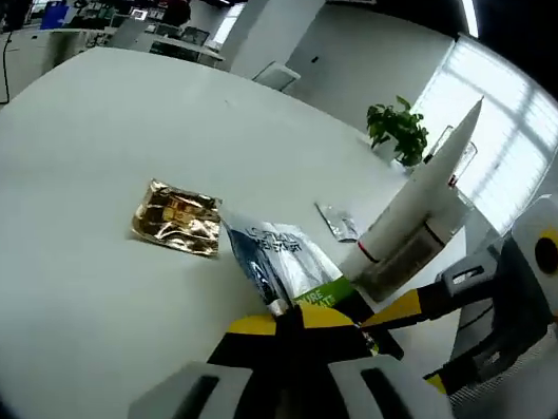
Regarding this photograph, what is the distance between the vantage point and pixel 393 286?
16.7 centimetres

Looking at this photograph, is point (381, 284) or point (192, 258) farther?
point (381, 284)

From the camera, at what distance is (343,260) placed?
209 millimetres

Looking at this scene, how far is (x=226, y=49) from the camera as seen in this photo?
2.335 meters

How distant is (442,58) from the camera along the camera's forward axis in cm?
165.8

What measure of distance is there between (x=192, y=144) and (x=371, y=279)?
0.238 metres

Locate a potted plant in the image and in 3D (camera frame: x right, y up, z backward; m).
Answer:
[400,131], at (0.556, 0.357, -0.871)

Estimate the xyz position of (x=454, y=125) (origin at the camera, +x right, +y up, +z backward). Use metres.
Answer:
(1.935, 0.924, -1.769)

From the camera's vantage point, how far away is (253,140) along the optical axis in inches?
13.23

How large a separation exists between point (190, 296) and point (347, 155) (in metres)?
0.570

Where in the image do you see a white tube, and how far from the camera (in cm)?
[423,195], 13.6 cm

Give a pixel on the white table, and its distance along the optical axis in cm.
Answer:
[102,140], 16.4 cm

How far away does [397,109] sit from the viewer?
2.196m

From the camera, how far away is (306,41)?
9.525ft

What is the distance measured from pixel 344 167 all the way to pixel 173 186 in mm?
386

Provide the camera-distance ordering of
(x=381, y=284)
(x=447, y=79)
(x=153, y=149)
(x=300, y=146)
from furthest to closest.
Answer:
(x=447, y=79)
(x=300, y=146)
(x=153, y=149)
(x=381, y=284)

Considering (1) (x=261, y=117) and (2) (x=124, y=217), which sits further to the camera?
(1) (x=261, y=117)

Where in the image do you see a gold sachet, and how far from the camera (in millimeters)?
(179,218), 150 millimeters

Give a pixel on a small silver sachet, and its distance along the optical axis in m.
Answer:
(338, 223), 0.260 m

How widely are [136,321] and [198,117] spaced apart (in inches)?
12.00

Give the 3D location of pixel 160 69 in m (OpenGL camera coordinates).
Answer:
(-0.340, 0.392, -0.474)

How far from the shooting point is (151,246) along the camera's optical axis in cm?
12.3
